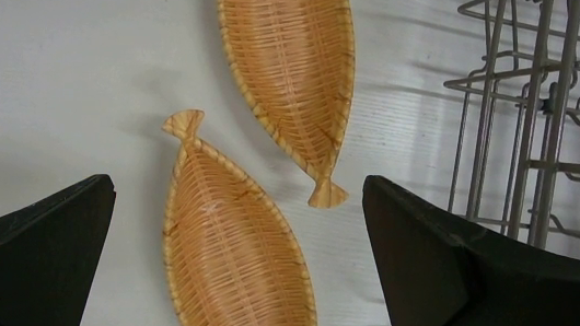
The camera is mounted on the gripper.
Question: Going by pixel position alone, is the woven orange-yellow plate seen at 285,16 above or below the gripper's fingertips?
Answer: The woven orange-yellow plate seen at 285,16 appears above the gripper's fingertips in the 2D image.

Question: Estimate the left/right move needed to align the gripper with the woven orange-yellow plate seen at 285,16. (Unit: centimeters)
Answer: About 2.8cm right, I think.

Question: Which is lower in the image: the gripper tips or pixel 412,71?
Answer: The gripper tips are lower in the image.

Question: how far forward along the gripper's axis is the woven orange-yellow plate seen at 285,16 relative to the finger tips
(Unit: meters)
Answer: 0.220m from the fingertips.

